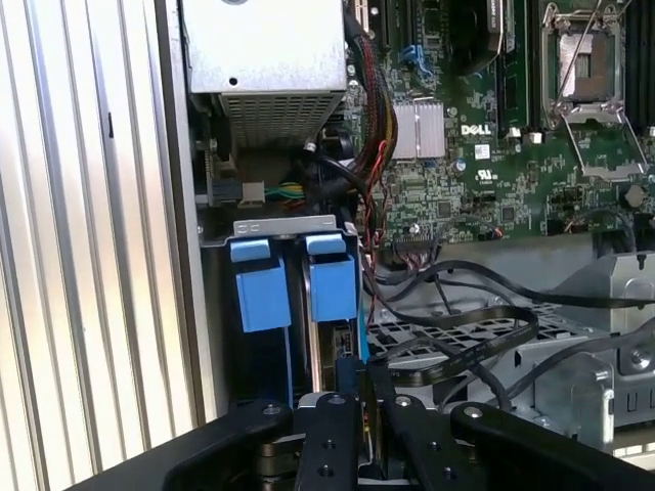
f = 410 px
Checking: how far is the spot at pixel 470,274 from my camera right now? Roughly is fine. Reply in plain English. Somewhere near 354 mm.
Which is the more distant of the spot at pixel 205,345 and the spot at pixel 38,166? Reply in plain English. I think the spot at pixel 38,166.
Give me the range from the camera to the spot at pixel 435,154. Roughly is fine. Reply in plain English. Approximately 321 mm.
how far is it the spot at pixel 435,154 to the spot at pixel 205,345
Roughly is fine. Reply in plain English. Roughly 237 mm in a straight line.
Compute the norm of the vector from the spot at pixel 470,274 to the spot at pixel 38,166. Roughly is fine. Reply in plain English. ~349 mm
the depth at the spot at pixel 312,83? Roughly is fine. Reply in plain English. 163 mm or so.
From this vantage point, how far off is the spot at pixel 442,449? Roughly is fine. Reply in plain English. 83 mm, roughly.
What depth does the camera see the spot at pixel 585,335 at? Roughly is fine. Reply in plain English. Roughly 278 mm.
